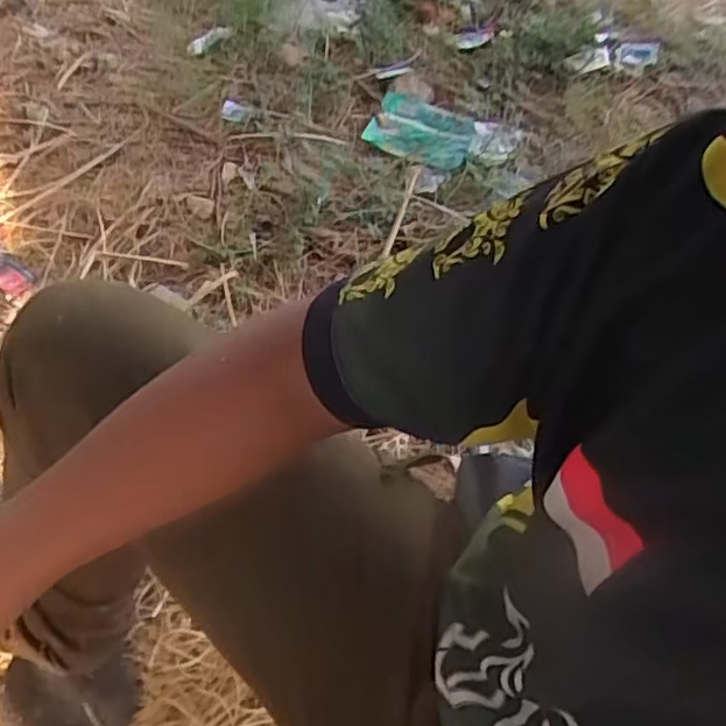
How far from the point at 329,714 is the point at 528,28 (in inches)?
45.82

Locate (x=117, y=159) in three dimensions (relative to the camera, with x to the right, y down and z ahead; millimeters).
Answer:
(-376, -312, 1123)

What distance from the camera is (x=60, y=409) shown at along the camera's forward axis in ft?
1.626

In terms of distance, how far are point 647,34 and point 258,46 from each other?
0.647 m

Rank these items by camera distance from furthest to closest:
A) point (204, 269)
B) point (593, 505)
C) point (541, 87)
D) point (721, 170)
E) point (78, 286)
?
point (541, 87) → point (204, 269) → point (78, 286) → point (593, 505) → point (721, 170)

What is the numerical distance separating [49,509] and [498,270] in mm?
267

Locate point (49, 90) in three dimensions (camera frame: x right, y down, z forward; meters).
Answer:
(-0.508, -0.442, 1.189)

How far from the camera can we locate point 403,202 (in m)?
1.035

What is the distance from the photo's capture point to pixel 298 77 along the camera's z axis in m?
1.170

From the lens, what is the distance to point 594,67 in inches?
47.16

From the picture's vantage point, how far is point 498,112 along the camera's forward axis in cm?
113.2

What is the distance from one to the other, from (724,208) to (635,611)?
0.434 ft

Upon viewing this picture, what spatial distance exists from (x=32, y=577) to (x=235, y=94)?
0.970 m

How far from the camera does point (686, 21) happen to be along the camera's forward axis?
1257 mm

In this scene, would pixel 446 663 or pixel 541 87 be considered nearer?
pixel 446 663

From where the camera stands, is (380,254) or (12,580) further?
(380,254)

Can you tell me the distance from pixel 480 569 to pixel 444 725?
8.6 centimetres

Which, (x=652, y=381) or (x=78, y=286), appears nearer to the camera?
(x=652, y=381)

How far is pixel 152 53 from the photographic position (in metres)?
1.233

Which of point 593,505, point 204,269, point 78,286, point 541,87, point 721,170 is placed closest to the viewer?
point 721,170

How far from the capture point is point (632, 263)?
251 mm

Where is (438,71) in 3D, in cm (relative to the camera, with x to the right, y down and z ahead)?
(12.2, -47.1, 118.6)

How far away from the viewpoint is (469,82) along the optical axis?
119.3 cm
